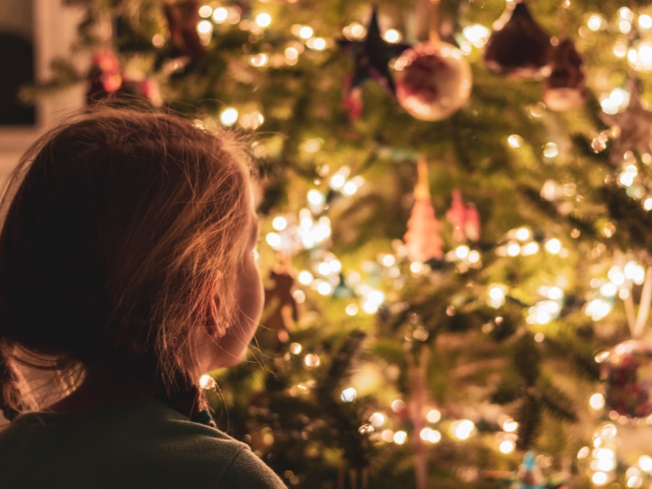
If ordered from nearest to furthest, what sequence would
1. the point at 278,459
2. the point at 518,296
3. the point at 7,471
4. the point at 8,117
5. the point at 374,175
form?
1. the point at 7,471
2. the point at 278,459
3. the point at 518,296
4. the point at 374,175
5. the point at 8,117

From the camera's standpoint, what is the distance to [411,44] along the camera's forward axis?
1239 millimetres

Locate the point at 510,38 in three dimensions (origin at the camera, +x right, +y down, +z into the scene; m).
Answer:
(0.27, -0.30, 1.12)

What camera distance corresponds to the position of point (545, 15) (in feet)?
4.64

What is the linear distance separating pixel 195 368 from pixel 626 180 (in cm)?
77

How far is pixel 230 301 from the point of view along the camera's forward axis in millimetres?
757

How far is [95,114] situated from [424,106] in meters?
0.59

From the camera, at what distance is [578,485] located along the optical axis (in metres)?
1.34

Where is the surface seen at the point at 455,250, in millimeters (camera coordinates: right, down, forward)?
(245, 11, 1428)

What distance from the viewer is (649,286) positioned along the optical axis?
3.83ft

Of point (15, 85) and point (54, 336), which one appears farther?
point (15, 85)

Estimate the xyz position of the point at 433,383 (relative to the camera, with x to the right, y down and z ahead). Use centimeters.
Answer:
(21, 27, 146)

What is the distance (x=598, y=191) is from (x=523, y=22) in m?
0.27

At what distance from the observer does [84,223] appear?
66 cm

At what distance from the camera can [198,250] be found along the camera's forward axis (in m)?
0.69

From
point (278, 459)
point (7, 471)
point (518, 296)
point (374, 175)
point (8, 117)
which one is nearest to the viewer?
point (7, 471)

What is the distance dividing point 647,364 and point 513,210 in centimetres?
43

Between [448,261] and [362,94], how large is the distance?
376 millimetres

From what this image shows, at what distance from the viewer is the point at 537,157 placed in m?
1.40

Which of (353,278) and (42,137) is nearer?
(42,137)

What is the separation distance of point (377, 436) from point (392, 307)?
0.28 m

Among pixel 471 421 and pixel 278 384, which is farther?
pixel 471 421

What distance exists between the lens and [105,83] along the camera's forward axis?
1501 millimetres
